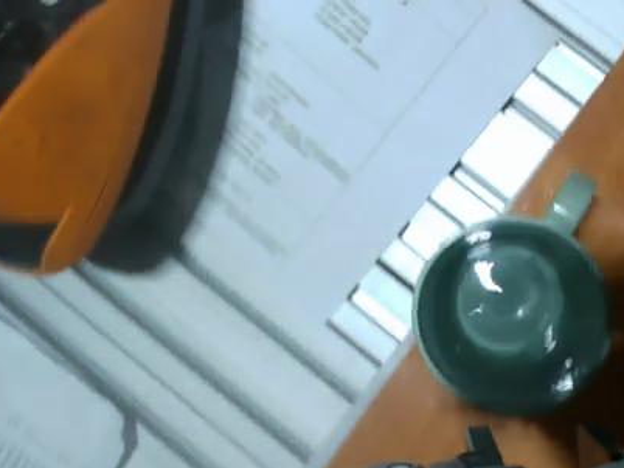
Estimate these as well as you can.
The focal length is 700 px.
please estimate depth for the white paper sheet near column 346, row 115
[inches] 15.7 inches
